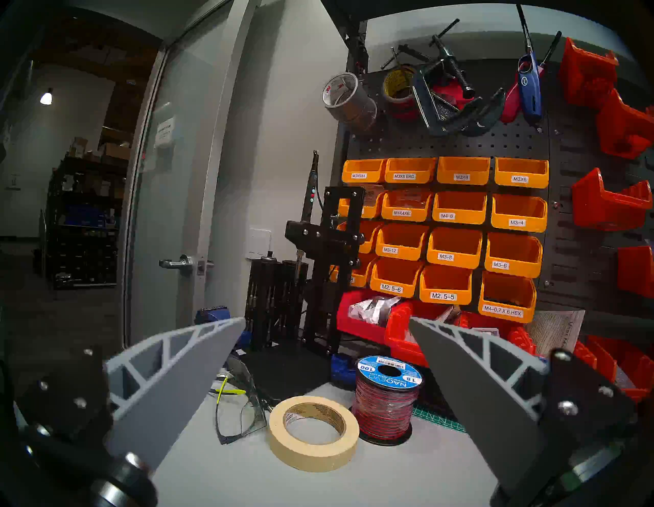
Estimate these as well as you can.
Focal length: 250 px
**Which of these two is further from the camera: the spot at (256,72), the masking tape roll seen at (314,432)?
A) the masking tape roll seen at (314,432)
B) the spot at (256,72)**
B) the spot at (256,72)

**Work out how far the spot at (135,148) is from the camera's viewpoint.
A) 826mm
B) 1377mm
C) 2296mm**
B) 1377mm

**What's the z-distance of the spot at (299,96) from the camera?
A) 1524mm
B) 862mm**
B) 862mm

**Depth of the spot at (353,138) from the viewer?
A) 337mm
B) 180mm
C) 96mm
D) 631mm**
D) 631mm

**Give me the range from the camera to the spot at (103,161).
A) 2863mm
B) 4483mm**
A) 2863mm

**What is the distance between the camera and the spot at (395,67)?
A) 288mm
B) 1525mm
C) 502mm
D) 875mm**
C) 502mm

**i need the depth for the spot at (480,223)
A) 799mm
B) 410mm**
B) 410mm

